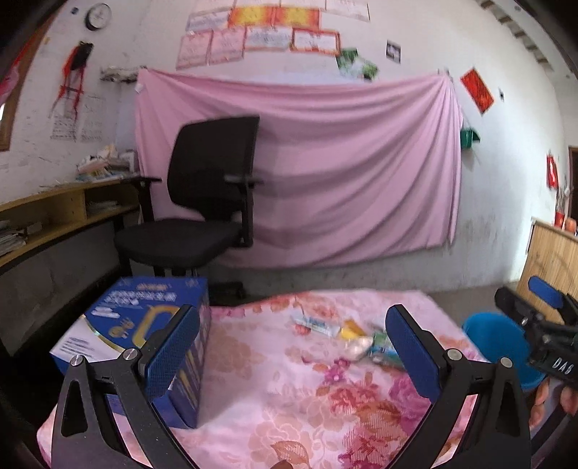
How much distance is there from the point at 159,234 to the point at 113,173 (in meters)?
0.484

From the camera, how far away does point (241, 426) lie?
0.144m

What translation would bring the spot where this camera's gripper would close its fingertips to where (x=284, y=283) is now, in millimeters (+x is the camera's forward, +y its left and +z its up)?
(1123, 30, -193)

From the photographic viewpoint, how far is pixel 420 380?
6.1cm

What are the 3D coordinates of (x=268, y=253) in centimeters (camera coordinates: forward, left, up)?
(112.6, 11.0, -5.1)

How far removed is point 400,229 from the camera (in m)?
1.105

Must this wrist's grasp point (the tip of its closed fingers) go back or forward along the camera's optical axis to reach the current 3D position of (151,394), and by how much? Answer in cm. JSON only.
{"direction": "back", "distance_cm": 7.9}

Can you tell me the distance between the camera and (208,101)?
87.6 centimetres

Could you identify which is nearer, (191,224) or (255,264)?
(191,224)

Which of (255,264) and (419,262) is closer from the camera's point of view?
(255,264)

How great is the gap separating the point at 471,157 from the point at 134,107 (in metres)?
2.180

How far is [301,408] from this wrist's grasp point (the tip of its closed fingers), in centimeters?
12.8

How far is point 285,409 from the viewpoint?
0.543ft

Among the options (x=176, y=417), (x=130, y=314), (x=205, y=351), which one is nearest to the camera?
(x=176, y=417)

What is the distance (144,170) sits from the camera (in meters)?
0.878

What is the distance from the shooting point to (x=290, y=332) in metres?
0.300

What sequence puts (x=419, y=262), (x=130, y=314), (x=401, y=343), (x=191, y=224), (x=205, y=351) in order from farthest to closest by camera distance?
1. (x=419, y=262)
2. (x=191, y=224)
3. (x=205, y=351)
4. (x=130, y=314)
5. (x=401, y=343)

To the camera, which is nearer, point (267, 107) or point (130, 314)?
point (130, 314)

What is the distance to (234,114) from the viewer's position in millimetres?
913

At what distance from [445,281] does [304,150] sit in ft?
4.301

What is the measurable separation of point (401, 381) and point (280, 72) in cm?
128.2

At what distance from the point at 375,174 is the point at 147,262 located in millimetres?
1072

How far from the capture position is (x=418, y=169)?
1007 millimetres

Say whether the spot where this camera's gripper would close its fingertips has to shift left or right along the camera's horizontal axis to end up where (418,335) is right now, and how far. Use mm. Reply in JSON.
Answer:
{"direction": "right", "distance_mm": 51}

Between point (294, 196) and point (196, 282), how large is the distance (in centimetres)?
86.3

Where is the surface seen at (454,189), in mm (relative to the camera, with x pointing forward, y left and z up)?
(1041, -996, 324)

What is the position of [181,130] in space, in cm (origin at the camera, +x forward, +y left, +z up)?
(90.0, 53.8, 55.6)
